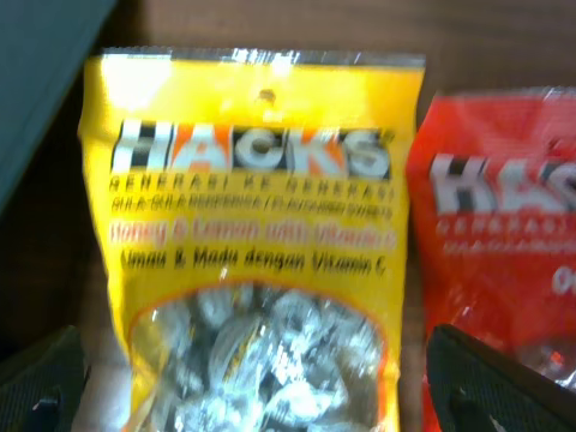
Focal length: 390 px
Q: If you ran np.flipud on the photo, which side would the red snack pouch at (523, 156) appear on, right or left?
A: right
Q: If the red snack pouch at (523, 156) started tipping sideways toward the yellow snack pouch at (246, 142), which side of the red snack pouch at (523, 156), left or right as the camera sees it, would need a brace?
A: left
